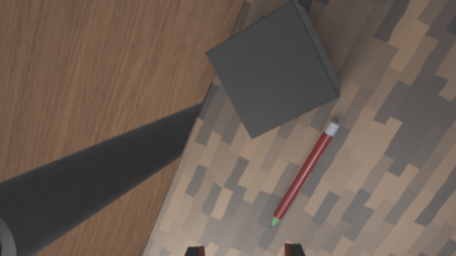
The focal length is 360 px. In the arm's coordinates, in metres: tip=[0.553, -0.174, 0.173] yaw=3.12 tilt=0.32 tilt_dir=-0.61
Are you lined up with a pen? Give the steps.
Pen: at (305, 171)
Going straight down, the gripper lands at: (287, 167)
Error right in the picture ≈ 0.015 m
Error up in the picture ≈ 0.001 m
Picture right, in the arm's axes = (cos(yaw), sin(yaw)) = (cos(3.12), sin(3.12)) = (-1.000, 0.022)
Picture up, in the arm's axes = (-sin(yaw), cos(yaw)) = (-0.022, -1.000)
Move = error right × picture right + error up × picture up = 0.015 × (-1.000, 0.022) + 0.001 × (-0.022, -1.000) = (-0.015, -0.001) m
New position = tip + move = (0.553, -0.174) + (-0.015, -0.001) = (0.538, -0.175) m
Distance to move = √((-0.015)² + (-0.001)²) = 0.015 m
Lined up (within 0.02 m)? 0.015 < 0.02, so yes
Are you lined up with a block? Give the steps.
Block: at (275, 69)
Going straight down, the gripper lands at: (287, 167)
Error right in the picture ≈ 0.001 m
Error up in the picture ≈ 0.079 m
Picture right, in the arm's axes = (cos(yaw), sin(yaw)) = (cos(3.12), sin(3.12)) = (-1.000, 0.022)
Picture up, in the arm's axes = (-sin(yaw), cos(yaw)) = (-0.022, -1.000)
Move = error right × picture right + error up × picture up = 0.001 × (-1.000, 0.022) + 0.079 × (-0.022, -1.000) = (-0.003, -0.079) m
New position = tip + move = (0.553, -0.174) + (-0.003, -0.079) = (0.550, -0.253) m
Distance to move = √((-0.003)² + (-0.079)²) = 0.079 m
Lined up (within 0.02 m)? 0.079 ≥ 0.02, so no
